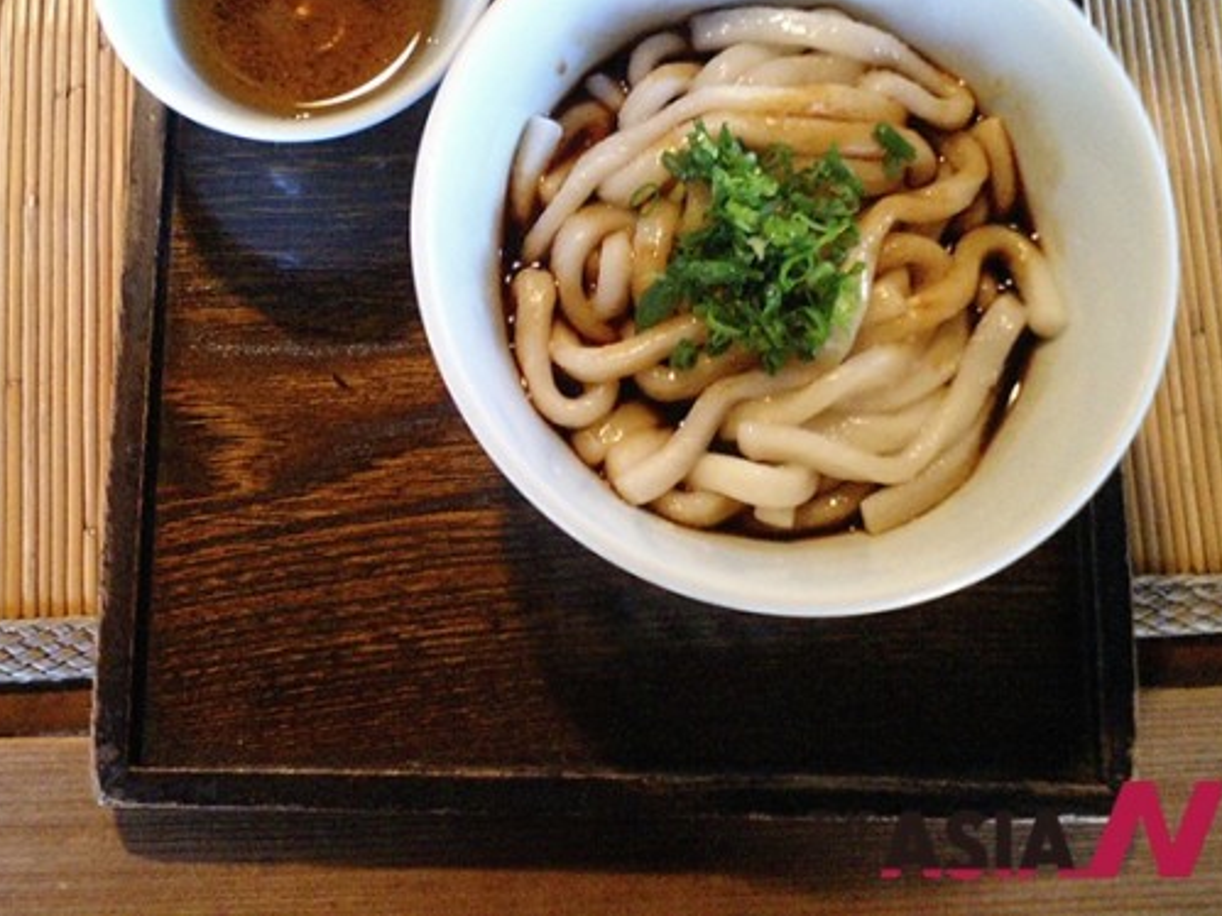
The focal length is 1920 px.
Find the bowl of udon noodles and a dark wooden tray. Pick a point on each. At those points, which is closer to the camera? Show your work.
Bowl of udon noodles: at (794, 243), depth ≈ 39.8 cm
Dark wooden tray: at (456, 584), depth ≈ 44.4 cm
Depths: 39.8 < 44.4
Answer: bowl of udon noodles
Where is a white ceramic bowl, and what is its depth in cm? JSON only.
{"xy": [956, 30], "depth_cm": 42.1}
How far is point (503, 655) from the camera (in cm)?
44.2
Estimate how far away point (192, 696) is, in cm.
43.9
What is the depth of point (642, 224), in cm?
42.2
